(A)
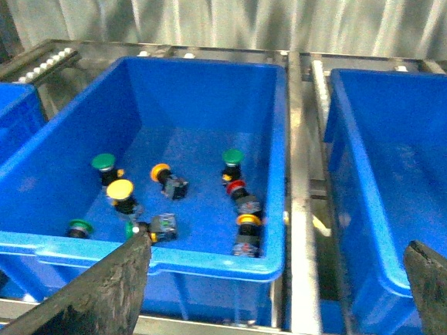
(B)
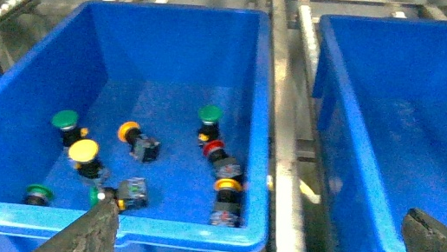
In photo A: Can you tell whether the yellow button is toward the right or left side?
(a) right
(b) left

b

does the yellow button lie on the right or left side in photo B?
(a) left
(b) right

a

